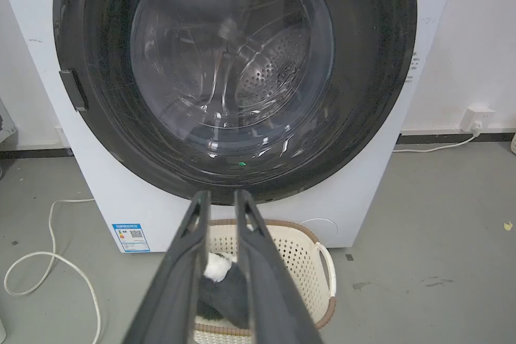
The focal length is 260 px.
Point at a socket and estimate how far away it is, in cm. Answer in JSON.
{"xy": [478, 114], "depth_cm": 94.9}
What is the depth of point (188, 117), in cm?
47.0
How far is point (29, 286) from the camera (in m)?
0.652
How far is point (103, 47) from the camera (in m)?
0.360
